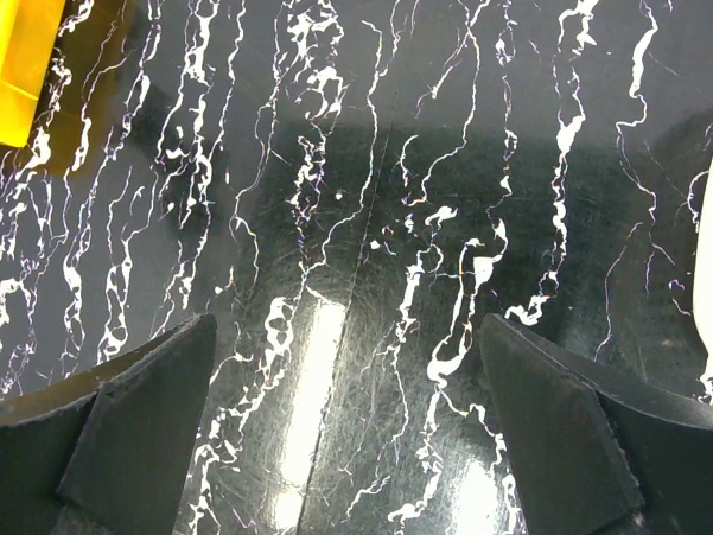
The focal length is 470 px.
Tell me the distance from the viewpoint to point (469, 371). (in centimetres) 31.9 cm
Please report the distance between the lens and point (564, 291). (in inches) 12.1 in
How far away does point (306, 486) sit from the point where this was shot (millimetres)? 342 mm
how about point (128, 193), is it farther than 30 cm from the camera Yes
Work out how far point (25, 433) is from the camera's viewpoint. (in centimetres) 6.3 cm
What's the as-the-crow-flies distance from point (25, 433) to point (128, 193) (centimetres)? 40.2 cm
